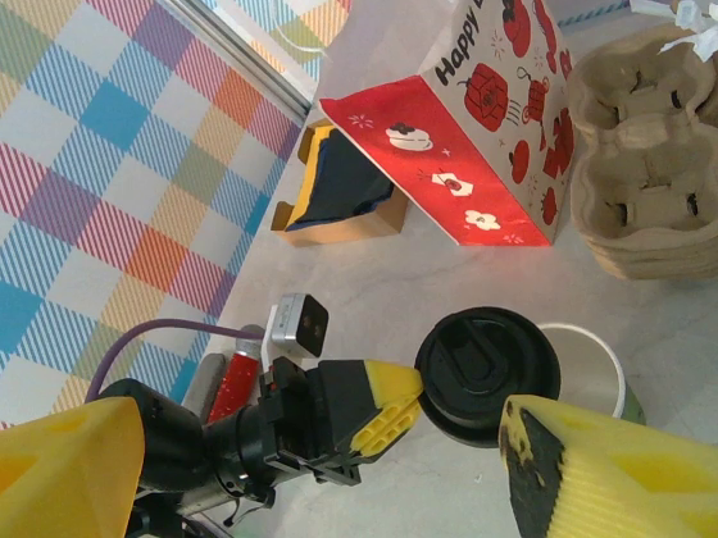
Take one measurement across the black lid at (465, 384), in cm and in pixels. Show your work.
Physical span ≈ 8.8 cm
Edges: (427, 416), (537, 327)
Span in the image = √((537 - 427)² + (416 - 327)²) = 141 px
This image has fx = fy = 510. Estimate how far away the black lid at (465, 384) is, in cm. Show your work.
Depth = focal length · physical span / span in the image = 510 · 8.8 / 141 = 31.8 cm
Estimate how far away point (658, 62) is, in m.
0.443
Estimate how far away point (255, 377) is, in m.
0.708
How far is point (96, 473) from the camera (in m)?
0.076
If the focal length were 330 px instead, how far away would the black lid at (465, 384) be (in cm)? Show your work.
Depth = focal length · physical span / span in the image = 330 · 8.8 / 141 = 20.6 cm
